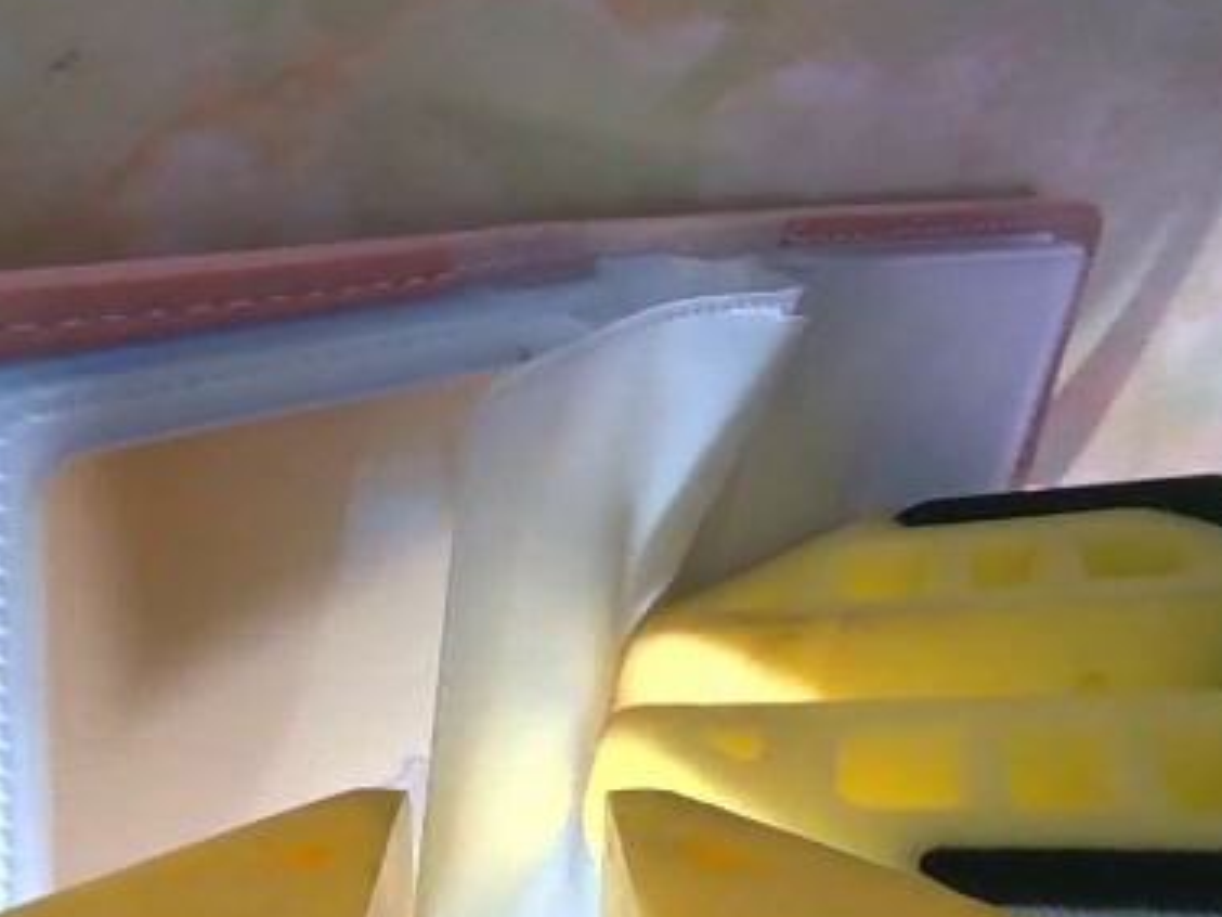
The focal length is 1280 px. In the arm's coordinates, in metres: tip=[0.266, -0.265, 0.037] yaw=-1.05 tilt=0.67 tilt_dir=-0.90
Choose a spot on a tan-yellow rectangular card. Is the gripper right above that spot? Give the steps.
Tan-yellow rectangular card: pixel (216, 619)
Spot straight below the gripper: (366, 646)
Error right in the image ≈ -0.013 m
Error up in the image ≈ 0.007 m
Image right, in the arm's axes = (cos(yaw), sin(yaw)) = (cos(-1.05), sin(-1.05)) = (0.498, -0.867)
Image up, in the arm's axes = (-sin(yaw), cos(yaw)) = (0.867, 0.498)
Move = error right × image right + error up × image up = -0.013 × (0.498, -0.867) + 0.007 × (0.867, 0.498) = (0.000, 0.015) m
New position = tip + move = (0.266, -0.265) + (0.000, 0.015) = (0.266, -0.250) m
Distance to move = √(0.000² + 0.015²) = 0.015 m
Lined up (within 0.02 m)? 0.015 < 0.02, so yes
